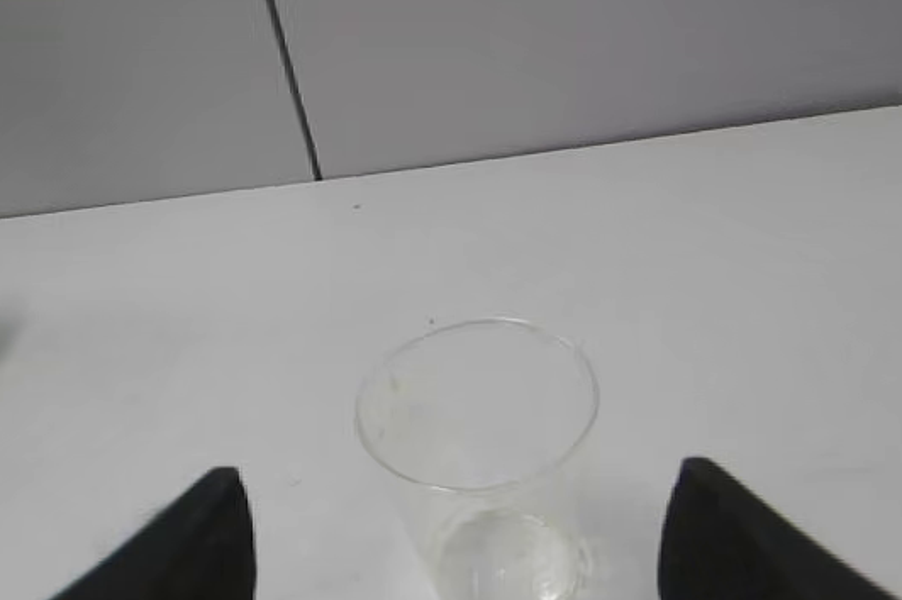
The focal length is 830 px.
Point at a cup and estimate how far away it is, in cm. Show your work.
Pixel: (477, 416)
Edge pixels: (439, 331), (572, 597)
Span in the image = sqrt((572 - 439)^2 + (597 - 331)^2) = 297 px
Real span ≈ 10.5 cm
Depth = focal length * real span / span in the image = 830 * 10.5 / 297 = 29.3 cm
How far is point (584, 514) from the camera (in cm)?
32.0
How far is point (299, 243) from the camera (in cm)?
48.5
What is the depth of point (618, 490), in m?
0.33
